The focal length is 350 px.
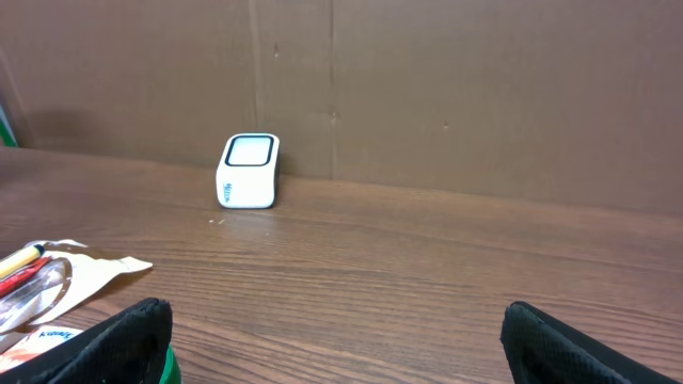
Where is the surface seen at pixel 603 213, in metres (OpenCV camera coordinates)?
(0.424, 0.037, 0.548)

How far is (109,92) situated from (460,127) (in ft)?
2.312

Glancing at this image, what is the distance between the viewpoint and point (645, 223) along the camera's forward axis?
520 millimetres

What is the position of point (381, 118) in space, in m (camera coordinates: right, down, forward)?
(0.074, -0.122, 0.591)

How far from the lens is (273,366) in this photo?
0.962ft

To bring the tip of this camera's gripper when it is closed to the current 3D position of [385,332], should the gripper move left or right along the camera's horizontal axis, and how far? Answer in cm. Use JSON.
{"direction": "right", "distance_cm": 4.5}

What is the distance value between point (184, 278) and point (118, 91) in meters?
0.522

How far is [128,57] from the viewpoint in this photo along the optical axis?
673 millimetres

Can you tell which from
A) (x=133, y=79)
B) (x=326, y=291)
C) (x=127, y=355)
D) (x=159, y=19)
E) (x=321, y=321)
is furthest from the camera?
(x=133, y=79)

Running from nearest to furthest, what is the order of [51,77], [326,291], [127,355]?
[127,355], [326,291], [51,77]

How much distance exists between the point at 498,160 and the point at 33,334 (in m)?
0.616

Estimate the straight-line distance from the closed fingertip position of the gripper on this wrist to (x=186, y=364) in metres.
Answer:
0.263

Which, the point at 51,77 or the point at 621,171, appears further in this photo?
the point at 51,77

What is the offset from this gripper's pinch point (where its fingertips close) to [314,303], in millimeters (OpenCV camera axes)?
(-25, 83, 267)

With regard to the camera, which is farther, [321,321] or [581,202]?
[581,202]

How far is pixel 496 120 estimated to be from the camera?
0.543 meters

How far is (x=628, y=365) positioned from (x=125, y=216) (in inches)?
23.59

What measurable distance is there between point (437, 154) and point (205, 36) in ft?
1.499

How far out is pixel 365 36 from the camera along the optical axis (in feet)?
1.780

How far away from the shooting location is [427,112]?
566 mm

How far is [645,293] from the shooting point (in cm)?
37.8

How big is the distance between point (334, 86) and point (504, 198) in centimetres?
34.8

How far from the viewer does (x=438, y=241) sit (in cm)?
47.0

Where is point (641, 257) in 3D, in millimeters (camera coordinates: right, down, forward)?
(390, 86, 440)

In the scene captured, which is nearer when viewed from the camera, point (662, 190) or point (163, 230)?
point (163, 230)

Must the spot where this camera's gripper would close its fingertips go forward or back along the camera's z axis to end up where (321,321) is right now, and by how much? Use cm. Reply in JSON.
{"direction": "forward", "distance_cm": 24.4}

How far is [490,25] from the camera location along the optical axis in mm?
494
